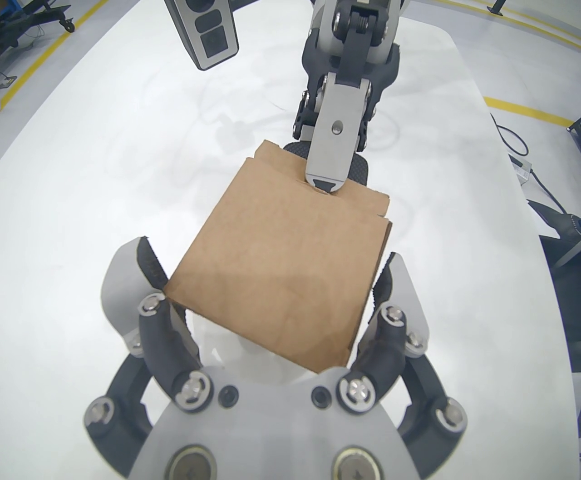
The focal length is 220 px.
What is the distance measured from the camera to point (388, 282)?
4.04 inches

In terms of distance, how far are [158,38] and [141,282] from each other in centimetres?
41.0

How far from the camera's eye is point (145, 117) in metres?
0.236

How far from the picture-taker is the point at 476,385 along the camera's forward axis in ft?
0.493

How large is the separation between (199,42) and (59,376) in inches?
9.27

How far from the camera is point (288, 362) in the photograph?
14.9 centimetres

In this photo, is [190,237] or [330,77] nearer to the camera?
[330,77]

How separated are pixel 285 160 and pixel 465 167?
24.8 cm

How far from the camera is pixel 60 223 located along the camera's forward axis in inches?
7.12

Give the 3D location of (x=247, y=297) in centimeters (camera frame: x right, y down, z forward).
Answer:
(-1.3, 2.4, 9.6)

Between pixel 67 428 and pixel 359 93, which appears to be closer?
pixel 359 93

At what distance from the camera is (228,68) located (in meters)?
0.278

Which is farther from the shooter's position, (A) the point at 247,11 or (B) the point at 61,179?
(A) the point at 247,11

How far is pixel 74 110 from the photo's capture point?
23.7 centimetres

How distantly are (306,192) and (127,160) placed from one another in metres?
0.200

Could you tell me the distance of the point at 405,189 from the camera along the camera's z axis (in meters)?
0.220

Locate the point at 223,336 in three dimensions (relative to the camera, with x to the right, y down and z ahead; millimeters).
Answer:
(-39, 66, 153)

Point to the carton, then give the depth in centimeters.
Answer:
(281, 254), 10.4 centimeters
